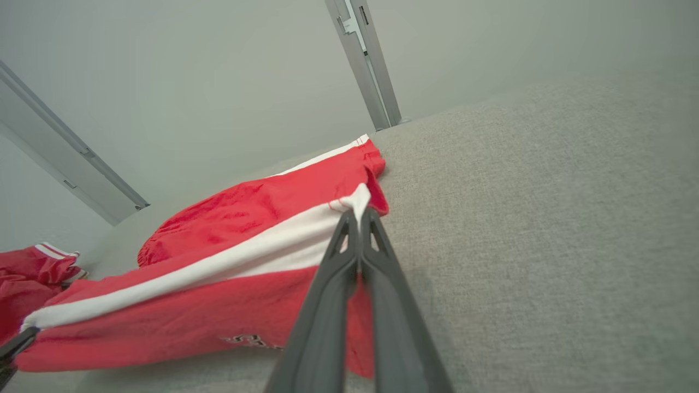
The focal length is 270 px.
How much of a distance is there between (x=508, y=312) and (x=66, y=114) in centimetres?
127.6

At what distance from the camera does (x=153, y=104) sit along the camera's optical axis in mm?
762

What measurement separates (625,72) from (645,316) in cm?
29.6

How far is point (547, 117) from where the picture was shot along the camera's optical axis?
0.866ft

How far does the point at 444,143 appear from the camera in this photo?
0.960 feet

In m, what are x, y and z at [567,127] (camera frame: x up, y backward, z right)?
(0.063, -0.241, 0.201)

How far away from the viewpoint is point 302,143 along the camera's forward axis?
2.525 ft

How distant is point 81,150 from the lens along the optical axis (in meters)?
0.910

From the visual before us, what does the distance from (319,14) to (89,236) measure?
102.8 centimetres

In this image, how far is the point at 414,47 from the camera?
0.572 metres

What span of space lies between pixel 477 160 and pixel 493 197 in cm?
5.5

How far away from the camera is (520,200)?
19.8cm

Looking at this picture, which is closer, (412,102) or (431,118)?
(431,118)

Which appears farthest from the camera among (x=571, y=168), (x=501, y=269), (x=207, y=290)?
(x=571, y=168)

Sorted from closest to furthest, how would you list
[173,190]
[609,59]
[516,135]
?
1. [516,135]
2. [609,59]
3. [173,190]

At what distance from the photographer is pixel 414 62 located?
1.943 feet

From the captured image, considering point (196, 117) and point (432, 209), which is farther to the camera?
point (196, 117)

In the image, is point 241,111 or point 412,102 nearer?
point 412,102

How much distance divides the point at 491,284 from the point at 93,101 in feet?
3.680

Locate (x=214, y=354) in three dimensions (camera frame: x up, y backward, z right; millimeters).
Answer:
(-121, -200, -101)

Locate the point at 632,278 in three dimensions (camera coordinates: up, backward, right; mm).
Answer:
(-44, -135, 151)

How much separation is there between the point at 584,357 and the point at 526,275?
0.047 m

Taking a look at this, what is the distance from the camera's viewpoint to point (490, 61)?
56.3 centimetres
